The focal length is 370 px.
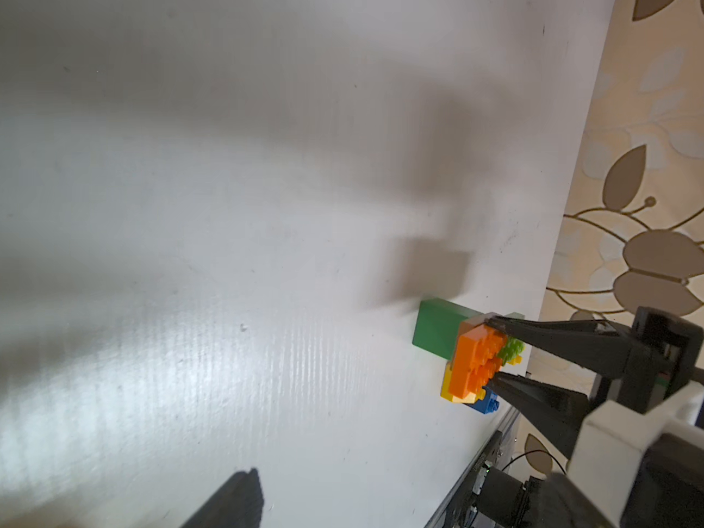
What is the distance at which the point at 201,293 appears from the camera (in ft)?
0.430

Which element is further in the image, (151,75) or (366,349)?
(366,349)

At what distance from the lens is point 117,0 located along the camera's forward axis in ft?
0.325

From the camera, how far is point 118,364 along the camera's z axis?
0.382 ft

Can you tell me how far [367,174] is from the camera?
0.181 m

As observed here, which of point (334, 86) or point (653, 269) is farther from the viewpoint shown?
point (653, 269)

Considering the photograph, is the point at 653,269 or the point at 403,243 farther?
the point at 653,269

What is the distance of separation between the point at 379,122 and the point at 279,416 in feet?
0.458

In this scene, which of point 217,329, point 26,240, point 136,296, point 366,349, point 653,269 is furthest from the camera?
point 653,269

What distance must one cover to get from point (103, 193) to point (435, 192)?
0.592 ft

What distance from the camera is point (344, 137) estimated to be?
16.4 centimetres

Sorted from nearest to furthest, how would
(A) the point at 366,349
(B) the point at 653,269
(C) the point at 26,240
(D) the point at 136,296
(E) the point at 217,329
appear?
1. (C) the point at 26,240
2. (D) the point at 136,296
3. (E) the point at 217,329
4. (A) the point at 366,349
5. (B) the point at 653,269

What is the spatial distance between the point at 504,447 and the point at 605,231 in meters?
0.429

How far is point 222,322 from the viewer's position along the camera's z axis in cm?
13.9

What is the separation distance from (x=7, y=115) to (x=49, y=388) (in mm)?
63

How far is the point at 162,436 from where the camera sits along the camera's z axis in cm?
13.2

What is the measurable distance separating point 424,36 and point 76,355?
0.194 metres

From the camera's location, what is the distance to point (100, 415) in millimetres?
116

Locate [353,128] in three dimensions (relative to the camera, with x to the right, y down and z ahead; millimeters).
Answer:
(2, -56, 167)

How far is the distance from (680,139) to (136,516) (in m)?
0.799

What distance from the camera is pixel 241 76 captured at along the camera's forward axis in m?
0.125

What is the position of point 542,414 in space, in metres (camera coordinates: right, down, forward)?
(0.121, 0.089, 0.212)

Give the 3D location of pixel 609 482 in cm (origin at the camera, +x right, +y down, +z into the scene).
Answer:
(9.8, 7.8, 12.2)
